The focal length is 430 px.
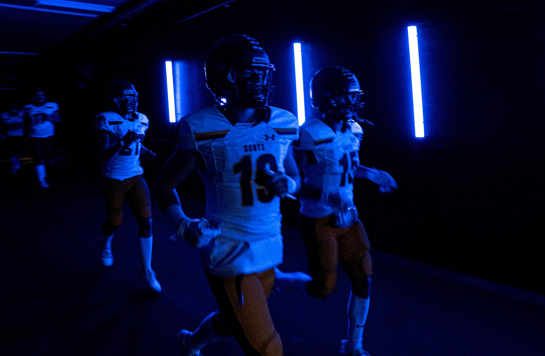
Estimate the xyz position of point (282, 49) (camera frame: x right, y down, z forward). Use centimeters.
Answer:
(15, -182, 597)

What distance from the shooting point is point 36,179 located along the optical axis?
11967 millimetres

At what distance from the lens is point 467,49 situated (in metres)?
3.83

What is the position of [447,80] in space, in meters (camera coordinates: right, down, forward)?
(1.69, -0.94, 4.04)

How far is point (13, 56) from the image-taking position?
46.9 feet

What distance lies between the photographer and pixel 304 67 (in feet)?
18.4

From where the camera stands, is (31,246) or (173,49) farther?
(173,49)

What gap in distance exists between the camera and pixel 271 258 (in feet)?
6.33

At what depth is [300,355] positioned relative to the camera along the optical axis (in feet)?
9.71

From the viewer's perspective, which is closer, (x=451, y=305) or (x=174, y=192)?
(x=174, y=192)

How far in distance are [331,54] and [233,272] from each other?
400 cm

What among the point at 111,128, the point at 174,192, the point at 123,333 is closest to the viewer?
the point at 174,192

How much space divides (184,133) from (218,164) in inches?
7.8

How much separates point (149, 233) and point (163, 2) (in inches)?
204

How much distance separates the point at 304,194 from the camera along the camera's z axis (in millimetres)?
2507

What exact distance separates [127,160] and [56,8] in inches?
232

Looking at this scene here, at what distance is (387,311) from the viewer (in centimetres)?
356

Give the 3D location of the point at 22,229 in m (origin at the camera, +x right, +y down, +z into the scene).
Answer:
(-3.81, 0.78, 6.73)

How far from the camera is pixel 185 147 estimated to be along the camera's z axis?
6.18 feet

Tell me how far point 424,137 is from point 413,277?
141 cm

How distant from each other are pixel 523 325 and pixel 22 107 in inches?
495

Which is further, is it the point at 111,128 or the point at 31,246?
the point at 31,246

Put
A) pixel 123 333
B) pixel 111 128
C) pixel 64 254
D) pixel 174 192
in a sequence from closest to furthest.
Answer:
pixel 174 192 < pixel 123 333 < pixel 111 128 < pixel 64 254
